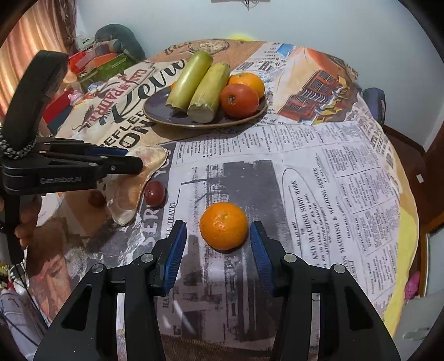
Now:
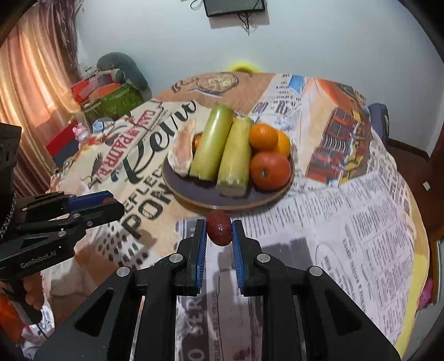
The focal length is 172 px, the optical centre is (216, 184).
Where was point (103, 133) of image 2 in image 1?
[97, 89]
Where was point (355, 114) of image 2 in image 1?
[341, 79]
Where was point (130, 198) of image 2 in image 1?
[113, 134]
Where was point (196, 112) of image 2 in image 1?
[184, 69]
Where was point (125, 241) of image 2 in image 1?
hidden
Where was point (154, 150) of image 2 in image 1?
[141, 98]
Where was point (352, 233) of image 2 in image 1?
[325, 165]
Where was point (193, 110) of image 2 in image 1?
[181, 66]
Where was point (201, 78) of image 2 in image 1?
[193, 43]
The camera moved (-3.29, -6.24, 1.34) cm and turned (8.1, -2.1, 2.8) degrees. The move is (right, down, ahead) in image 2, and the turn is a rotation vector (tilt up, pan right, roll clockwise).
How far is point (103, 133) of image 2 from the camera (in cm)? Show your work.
Same point in image 1: (97, 89)
Lens distortion: too large to triangulate
Depth ≈ 36.1 cm
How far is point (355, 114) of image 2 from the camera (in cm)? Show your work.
Same point in image 1: (341, 79)
Lens distortion: too large to triangulate
Depth ≈ 29.1 cm
